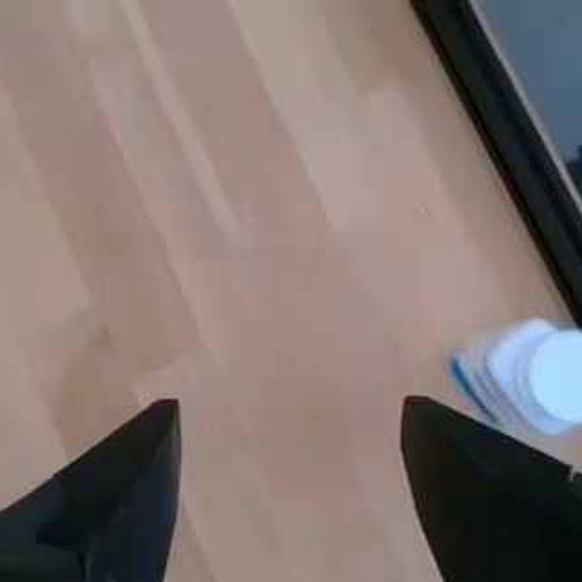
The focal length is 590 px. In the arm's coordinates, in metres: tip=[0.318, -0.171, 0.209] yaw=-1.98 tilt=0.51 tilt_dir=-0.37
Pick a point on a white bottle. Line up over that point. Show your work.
White bottle: pixel (539, 372)
Where the gripper would land: (266, 415)
Error right in the image ≈ 0.112 m
Error up in the image ≈ 0.019 m
Image right, in the arm's axes = (cos(yaw), sin(yaw)) = (cos(-1.98), sin(-1.98)) = (-0.398, -0.917)
Image up, in the arm's axes = (-sin(yaw), cos(yaw)) = (0.917, -0.398)
Move = error right · image right + error up · image up = 0.112 · (-0.398, -0.917) + 0.019 · (0.917, -0.398) = (-0.027, -0.110) m
Target = tip + move = (0.318, -0.171) + (-0.027, -0.110) = (0.291, -0.281) m
Length of the move = √((-0.027)² + (-0.110)²) = 0.113 m
Lined up to begin with (within 0.02 m)? 0.113 ≥ 0.02, so no
